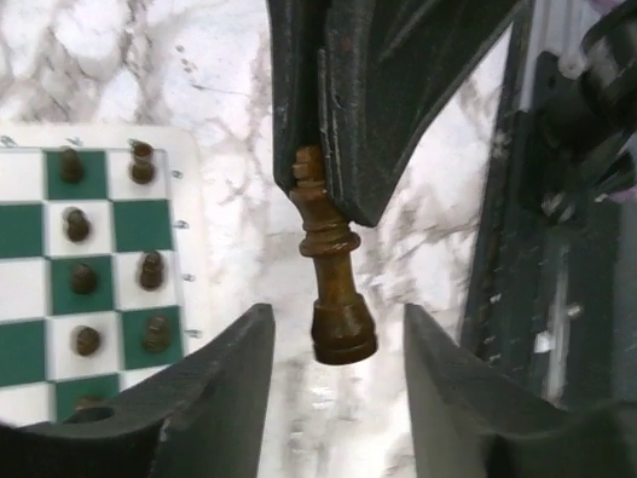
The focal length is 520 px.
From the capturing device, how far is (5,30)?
0.376 meters

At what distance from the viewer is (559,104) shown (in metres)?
0.471

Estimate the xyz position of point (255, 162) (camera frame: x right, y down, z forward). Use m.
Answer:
(-0.046, -0.056, 0.396)

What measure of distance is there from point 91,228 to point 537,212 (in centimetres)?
35.9

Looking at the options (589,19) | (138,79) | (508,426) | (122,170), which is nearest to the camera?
(508,426)

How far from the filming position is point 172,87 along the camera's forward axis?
0.398 metres

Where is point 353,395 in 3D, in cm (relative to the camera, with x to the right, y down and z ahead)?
(2.4, 10.6, 35.3)

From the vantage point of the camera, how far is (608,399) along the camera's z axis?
1.337 feet

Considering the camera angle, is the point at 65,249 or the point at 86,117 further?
the point at 86,117

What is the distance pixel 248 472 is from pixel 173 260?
0.835 feet

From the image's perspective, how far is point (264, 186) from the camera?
39.1cm

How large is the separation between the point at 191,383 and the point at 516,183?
1.412 ft

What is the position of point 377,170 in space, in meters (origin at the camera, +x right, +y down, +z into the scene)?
(0.014, -0.016, 0.124)

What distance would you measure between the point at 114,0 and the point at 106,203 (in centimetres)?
17.0

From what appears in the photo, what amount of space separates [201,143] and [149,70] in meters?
0.068

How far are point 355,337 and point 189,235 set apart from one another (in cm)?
25.1

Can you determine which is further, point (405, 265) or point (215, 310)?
point (405, 265)

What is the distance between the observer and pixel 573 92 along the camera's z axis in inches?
17.81

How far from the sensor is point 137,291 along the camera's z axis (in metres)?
0.337

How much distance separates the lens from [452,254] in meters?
0.419

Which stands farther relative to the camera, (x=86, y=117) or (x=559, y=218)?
(x=559, y=218)

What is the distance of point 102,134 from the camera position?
36.7 cm

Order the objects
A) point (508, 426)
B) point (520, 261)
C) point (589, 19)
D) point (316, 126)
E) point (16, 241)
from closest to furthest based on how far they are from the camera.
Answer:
point (508, 426) → point (316, 126) → point (16, 241) → point (520, 261) → point (589, 19)
